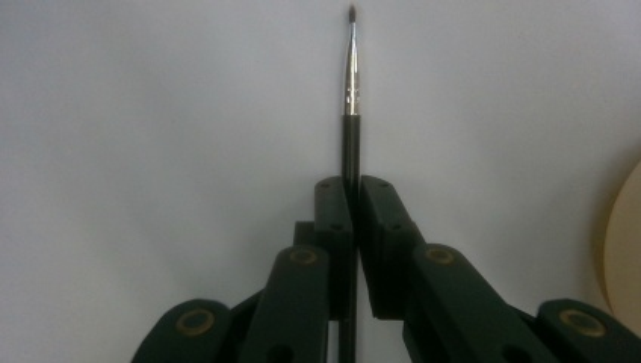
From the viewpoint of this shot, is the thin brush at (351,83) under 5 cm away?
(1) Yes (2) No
2
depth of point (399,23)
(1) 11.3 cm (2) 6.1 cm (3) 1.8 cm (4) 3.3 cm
1
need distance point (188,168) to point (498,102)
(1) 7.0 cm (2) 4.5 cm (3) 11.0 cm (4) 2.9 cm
3
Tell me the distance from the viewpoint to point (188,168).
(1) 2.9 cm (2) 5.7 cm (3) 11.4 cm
3
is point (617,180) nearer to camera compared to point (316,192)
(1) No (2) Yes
1
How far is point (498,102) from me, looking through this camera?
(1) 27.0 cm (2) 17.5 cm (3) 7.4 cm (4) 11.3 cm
4
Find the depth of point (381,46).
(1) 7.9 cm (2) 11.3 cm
2
